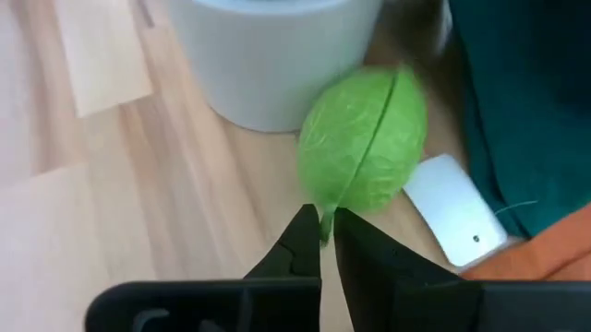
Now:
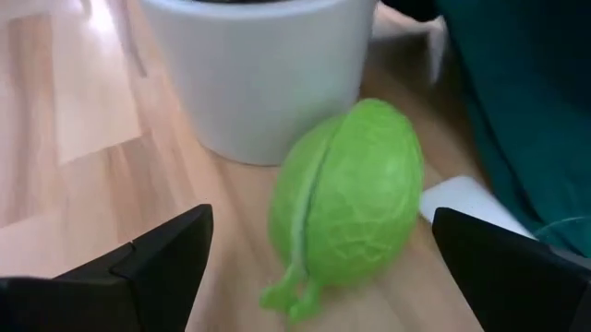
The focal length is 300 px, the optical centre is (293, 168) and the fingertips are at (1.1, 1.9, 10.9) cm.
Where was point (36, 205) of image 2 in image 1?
[63, 155]
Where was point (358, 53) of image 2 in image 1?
[363, 35]
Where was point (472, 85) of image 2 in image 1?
[469, 75]
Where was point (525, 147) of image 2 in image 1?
[506, 138]
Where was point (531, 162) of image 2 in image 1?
[507, 153]
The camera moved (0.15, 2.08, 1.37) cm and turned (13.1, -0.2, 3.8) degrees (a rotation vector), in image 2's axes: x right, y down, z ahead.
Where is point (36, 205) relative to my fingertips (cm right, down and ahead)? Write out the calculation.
In image 1: (63, 155)
Lens distortion: small
With the camera's turn undone = (63, 155) rotated by (-13.1, 0.2, -3.8) degrees = (61, 240)
Shift in y = 240 - 205 = 35 px
Pixels from centre = 240 - 168 = 72 px
Depth = (focal length × move down - pixels from centre × move ahead) / shift = (300 × 2.08 - 72 × 1.37) / 35 = (624 - 98.64) / 35 = 525.36 / 35 = 15.0 cm
Right of the camera ≈ -13.0 cm
Down from the camera ≈ 1.8 cm
From the fingertips = (right, down, depth) - fingertips = (-13.0, 1.8, 15.0) - (1.1, 1.9, 10.9) = (-14.1, -0.1, 4.1) cm
Would closing now pinch that exact spot? no
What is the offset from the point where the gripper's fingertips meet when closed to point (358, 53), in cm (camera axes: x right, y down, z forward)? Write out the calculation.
In image 1: (363, 35)
Lens distortion: small
With the camera's turn undone = (363, 35) rotated by (-13.1, 0.2, -3.8) degrees = (353, 107)
Shift in y = 107 - 53 = 54 px
Pixels from centre = 107 - 168 = -61 px
Depth = (focal length × move down - pixels from centre × move ahead) / shift = (300 × 2.08 - (-61) × 1.37) / 54 = (624 - (-83.57)) / 54 = 707.57 / 54 = 13.1 cm
Right of the camera = (x - centre x) × depth / focal length = (358 - 293) × 13.1 / 300 = 2.8 cm
Down from the camera = (y - centre y) × depth / focal length = (53 - 168) × 13.1 / 300 = -5.0 cm
From the fingertips = (right, down, depth) - fingertips = (2.8, -5.0, 13.1) - (1.1, 1.9, 10.9) = (1.7, -6.9, 2.2) cm
Would closing now pinch that exact spot? no
